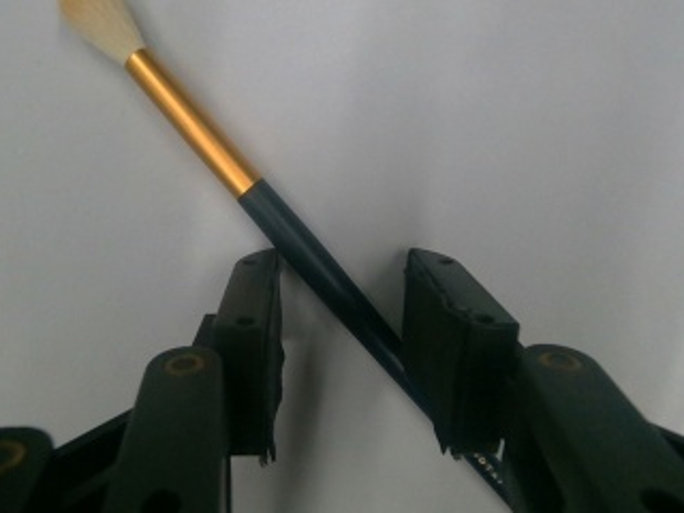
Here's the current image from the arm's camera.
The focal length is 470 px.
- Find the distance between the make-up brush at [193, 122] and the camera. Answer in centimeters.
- It's about 9.7 centimeters away.
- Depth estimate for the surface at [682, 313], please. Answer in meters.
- Somewhere near 0.118 meters.
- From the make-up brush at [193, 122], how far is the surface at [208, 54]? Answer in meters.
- About 0.016 meters apart.
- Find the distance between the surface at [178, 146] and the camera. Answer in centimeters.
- Depth: 10.2 centimeters.
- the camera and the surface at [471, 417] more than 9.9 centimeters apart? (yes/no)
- No.
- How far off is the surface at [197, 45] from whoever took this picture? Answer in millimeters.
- Close to 99 millimeters.
